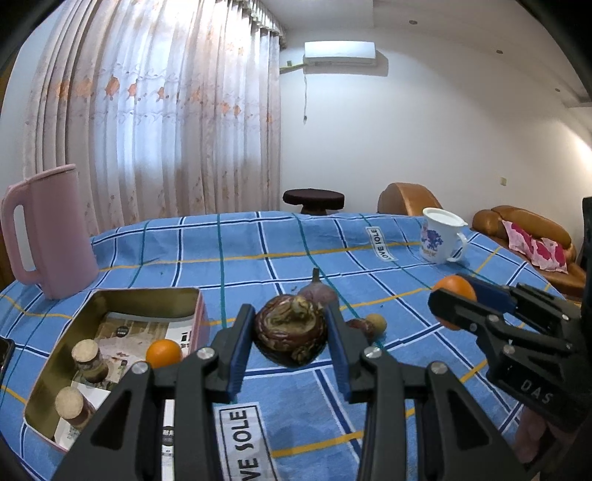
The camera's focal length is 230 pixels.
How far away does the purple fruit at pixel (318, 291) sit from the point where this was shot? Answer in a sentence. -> That's 23.9 centimetres.
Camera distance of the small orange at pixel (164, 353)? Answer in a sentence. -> Its depth is about 15.9 centimetres.
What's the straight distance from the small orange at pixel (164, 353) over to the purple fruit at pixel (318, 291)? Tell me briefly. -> 16.7 centimetres or so.
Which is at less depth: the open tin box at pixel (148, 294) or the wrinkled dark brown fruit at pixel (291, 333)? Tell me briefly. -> Closer: the wrinkled dark brown fruit
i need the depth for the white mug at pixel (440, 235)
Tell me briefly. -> About 37.5 centimetres.
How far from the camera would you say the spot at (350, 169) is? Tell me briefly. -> Depth: 236.7 centimetres.
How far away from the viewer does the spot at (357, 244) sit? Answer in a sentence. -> It's about 43.7 centimetres away.
